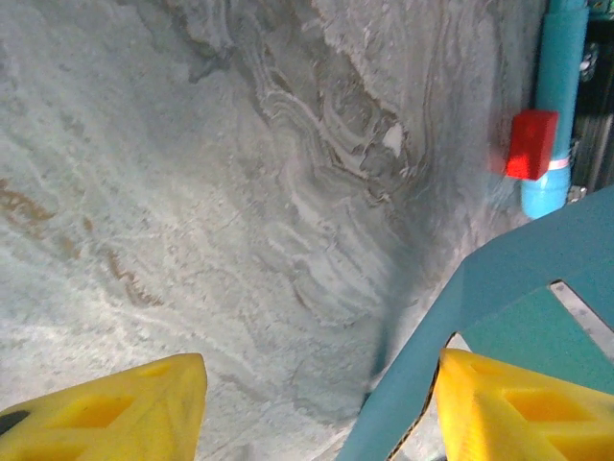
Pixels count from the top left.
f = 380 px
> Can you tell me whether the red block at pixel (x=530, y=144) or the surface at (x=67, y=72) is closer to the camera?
surface at (x=67, y=72)
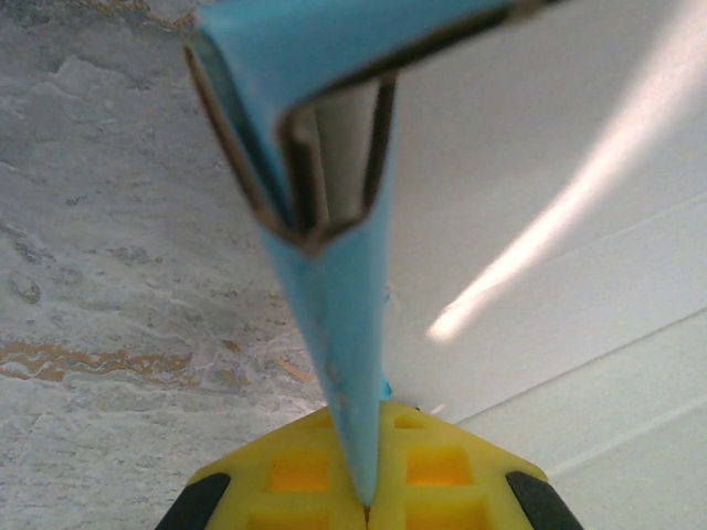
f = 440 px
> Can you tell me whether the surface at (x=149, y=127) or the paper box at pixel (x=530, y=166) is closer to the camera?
surface at (x=149, y=127)
